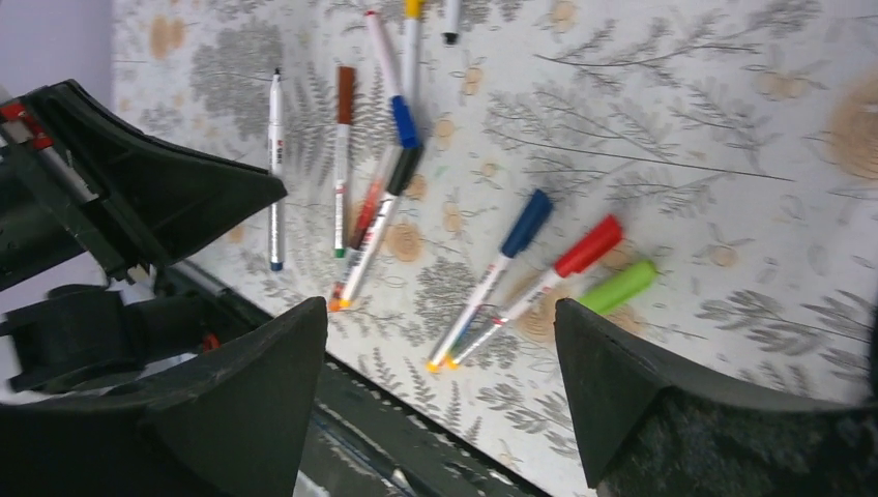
Were the small blue cap near x=404, y=119 and the blue pen cap near x=537, y=209 swapped, would the camera then see the blue pen cap near x=537, y=209 to the left or right of the small blue cap near x=404, y=119? left
To tow the red cap near x=602, y=238 closer to the centre of the photo, which side of it should the rope be tied to, right or left? left
If you spun the picture half a turn, which of the blue pen cap near x=537, y=209 or the small blue cap near x=404, y=119 would sit lower in the frame? the small blue cap
Working left-to-right across the frame, which of the small blue cap near x=404, y=119 and the red cap near x=602, y=238 gets handled last, the small blue cap near x=404, y=119 or the red cap near x=602, y=238? the red cap
